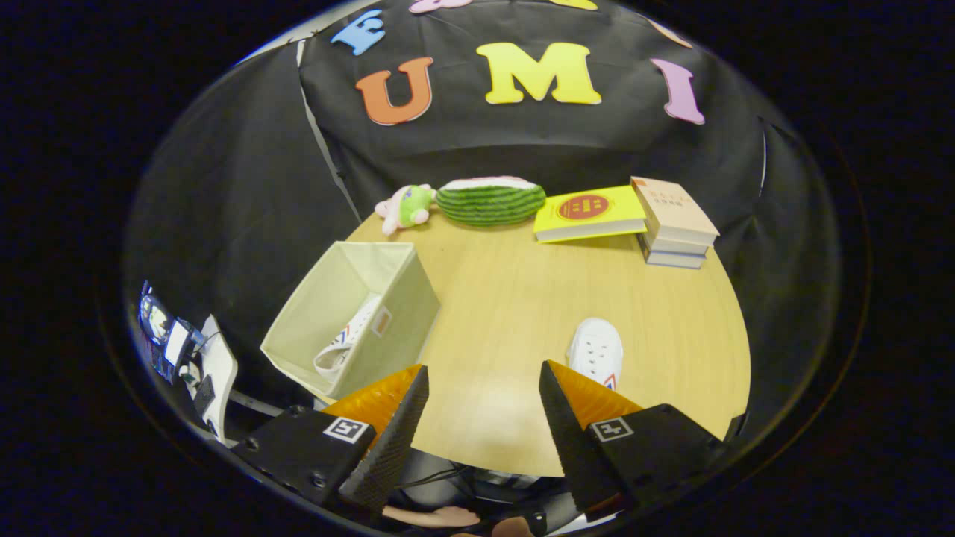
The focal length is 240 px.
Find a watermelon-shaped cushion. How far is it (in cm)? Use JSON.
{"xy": [489, 199], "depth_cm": 56.2}
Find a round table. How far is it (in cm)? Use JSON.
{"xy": [522, 298], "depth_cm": 46.8}
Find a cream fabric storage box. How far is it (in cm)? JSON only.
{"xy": [406, 298], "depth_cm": 37.2}
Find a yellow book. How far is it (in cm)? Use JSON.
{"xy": [592, 213], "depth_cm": 51.4}
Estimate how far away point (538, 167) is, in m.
0.713
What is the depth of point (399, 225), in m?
0.679
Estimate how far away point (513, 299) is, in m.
0.470
